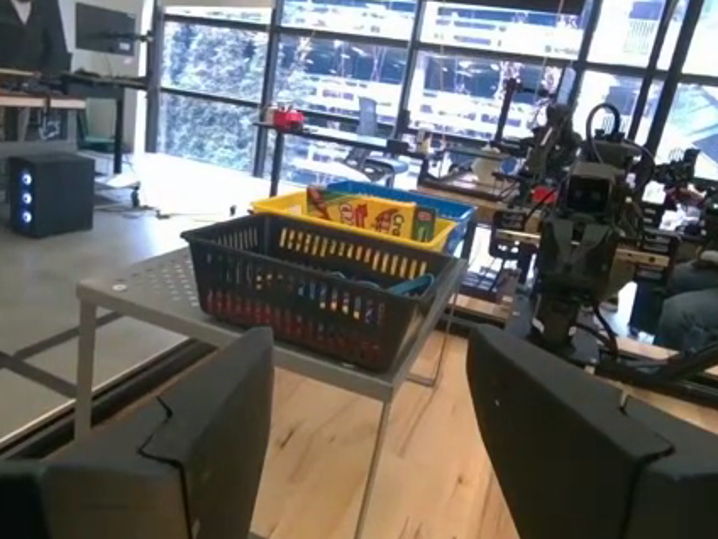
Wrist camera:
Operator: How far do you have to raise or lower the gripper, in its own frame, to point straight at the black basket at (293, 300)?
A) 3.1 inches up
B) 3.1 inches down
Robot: B)
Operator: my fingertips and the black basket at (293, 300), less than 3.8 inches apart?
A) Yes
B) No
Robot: B)
